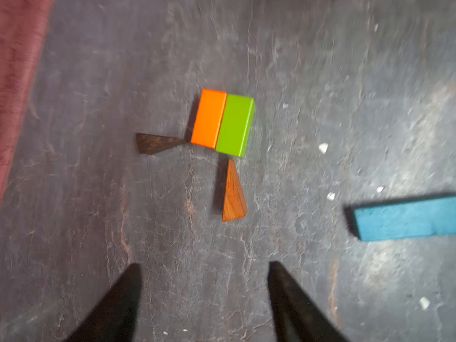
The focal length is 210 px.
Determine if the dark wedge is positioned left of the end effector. yep
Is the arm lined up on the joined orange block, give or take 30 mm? yep
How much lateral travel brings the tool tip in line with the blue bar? 191 mm to the right
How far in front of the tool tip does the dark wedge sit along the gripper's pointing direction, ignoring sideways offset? roughly 171 mm
